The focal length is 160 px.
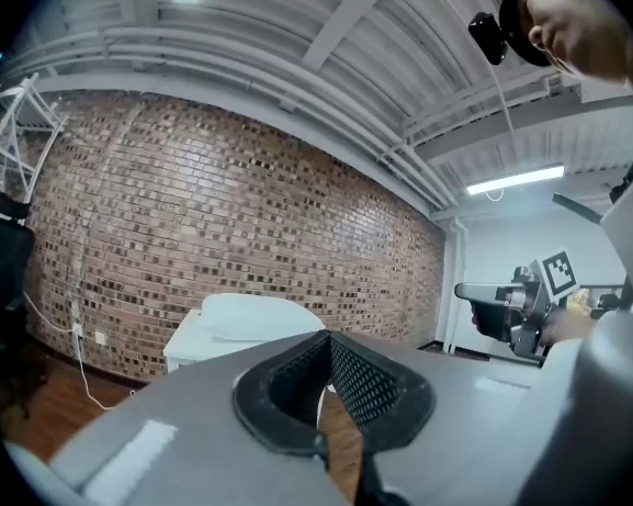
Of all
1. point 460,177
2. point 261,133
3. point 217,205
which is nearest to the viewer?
point 217,205

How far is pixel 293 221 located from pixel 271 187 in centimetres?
33.4

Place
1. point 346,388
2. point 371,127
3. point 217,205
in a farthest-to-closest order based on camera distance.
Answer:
point 371,127 → point 217,205 → point 346,388

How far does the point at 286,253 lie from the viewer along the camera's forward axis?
1.33 metres

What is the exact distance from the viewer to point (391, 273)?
1962 mm

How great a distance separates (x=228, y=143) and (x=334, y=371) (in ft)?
5.16

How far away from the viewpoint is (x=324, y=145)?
1538mm

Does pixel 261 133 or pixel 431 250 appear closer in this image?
pixel 261 133

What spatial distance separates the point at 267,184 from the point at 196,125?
31.16 inches

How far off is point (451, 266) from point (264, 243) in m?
3.49

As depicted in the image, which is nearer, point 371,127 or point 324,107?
point 324,107

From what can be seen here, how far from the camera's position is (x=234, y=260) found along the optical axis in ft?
3.74

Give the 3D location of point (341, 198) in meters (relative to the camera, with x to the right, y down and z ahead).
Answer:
(0.254, -0.561, 1.623)

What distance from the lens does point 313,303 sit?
143.0 cm

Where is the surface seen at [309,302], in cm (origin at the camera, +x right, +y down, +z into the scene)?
(-6.0, 43.3, 141.5)

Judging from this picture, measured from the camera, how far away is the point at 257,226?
1.23 m

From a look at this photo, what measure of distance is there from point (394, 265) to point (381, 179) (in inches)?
44.39

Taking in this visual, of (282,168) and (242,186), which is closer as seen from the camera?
(242,186)

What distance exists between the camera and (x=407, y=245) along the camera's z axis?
7.135 ft

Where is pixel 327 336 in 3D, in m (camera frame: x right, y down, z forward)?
(0.007, 0.055, 0.102)

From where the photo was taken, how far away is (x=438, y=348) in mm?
2438

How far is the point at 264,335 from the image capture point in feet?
2.46

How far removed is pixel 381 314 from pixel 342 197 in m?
1.44
